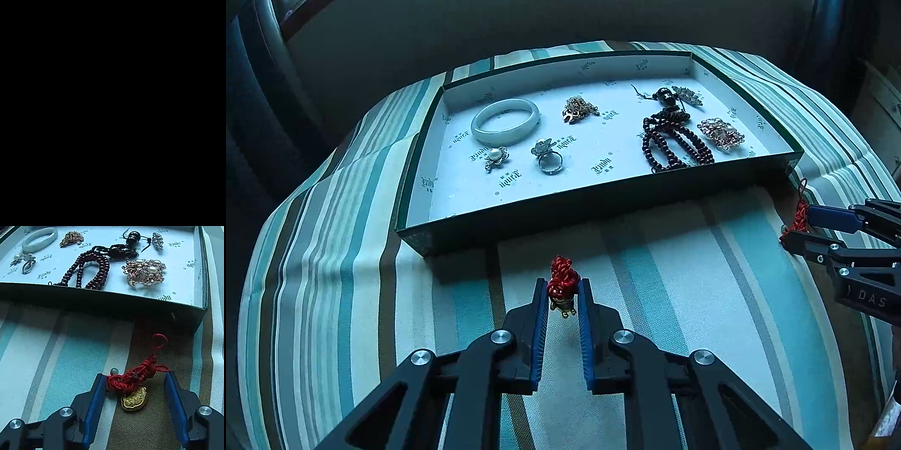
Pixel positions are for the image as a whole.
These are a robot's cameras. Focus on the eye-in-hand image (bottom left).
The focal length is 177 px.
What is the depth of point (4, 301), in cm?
17.3
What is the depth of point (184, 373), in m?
0.127
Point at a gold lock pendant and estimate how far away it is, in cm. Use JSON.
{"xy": [134, 401], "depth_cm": 11.5}
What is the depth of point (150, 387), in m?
0.125
